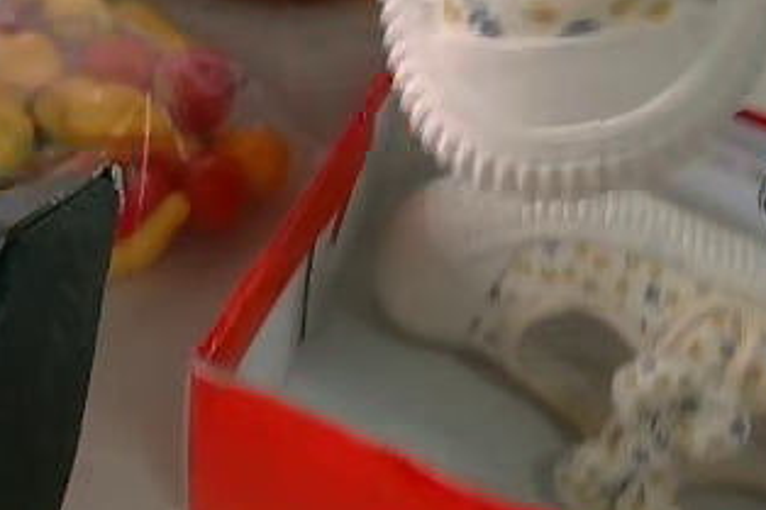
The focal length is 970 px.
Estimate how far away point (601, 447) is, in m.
0.273
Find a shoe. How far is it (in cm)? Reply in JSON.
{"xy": [684, 384], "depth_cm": 25.8}
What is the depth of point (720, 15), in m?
0.172
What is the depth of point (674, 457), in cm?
26.6
